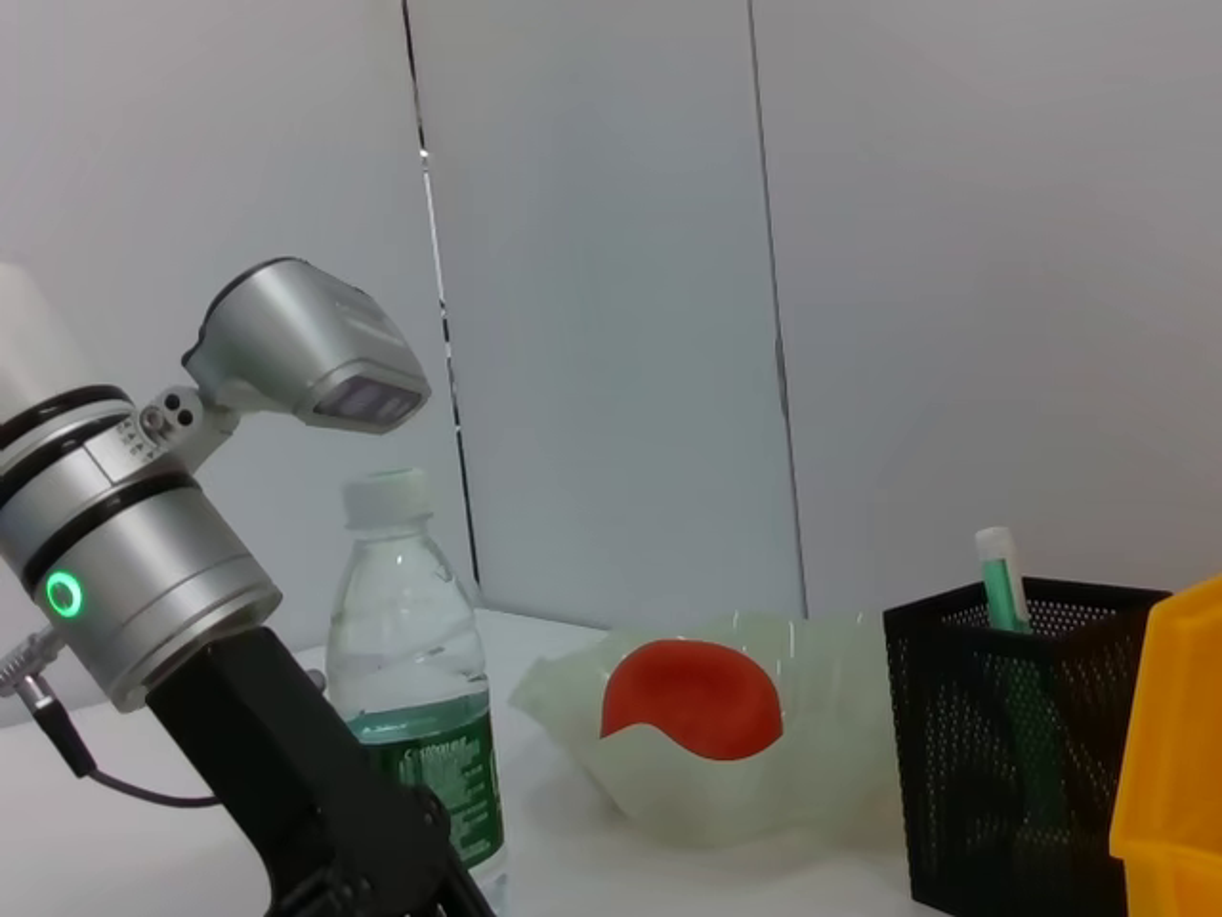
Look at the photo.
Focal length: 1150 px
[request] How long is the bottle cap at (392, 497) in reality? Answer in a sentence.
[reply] In the real world, the longest dimension of the bottle cap at (392, 497) is about 3.0 centimetres.
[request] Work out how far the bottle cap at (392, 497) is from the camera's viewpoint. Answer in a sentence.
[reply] From where the picture was taken, the bottle cap at (392, 497) is about 43.0 centimetres away.
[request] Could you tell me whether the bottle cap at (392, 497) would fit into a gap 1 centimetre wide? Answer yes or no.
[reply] no
